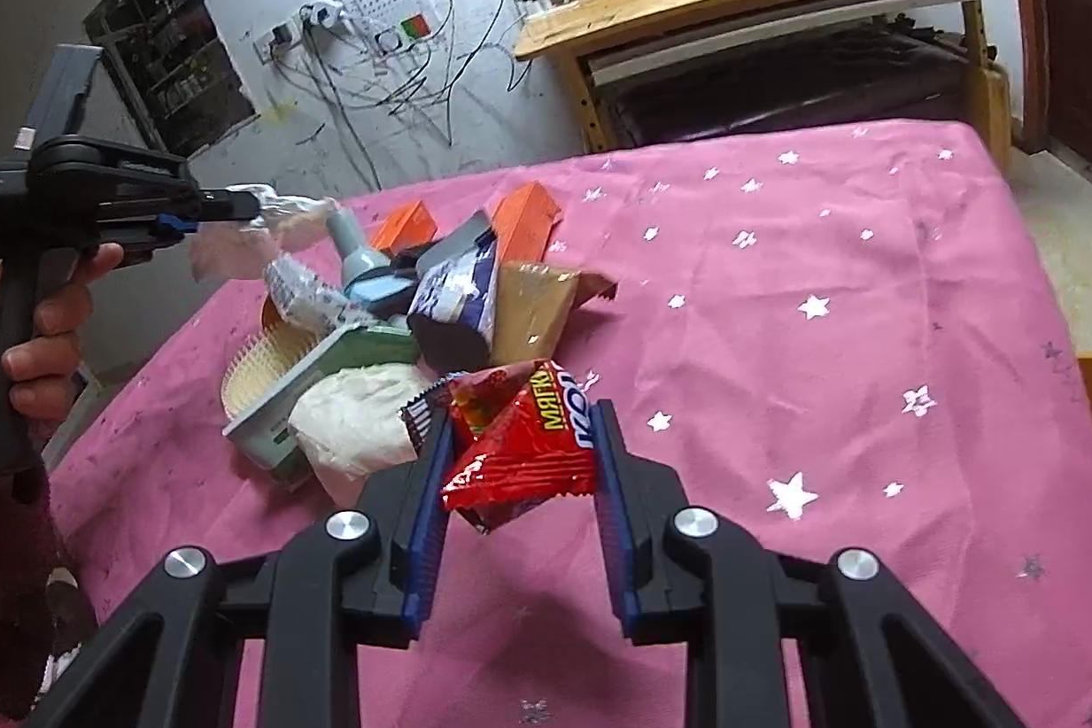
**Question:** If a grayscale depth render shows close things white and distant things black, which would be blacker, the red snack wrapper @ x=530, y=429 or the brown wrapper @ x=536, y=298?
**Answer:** The brown wrapper.

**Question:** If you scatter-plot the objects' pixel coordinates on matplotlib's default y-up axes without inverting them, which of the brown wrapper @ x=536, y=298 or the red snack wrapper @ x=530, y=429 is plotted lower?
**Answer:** The brown wrapper.

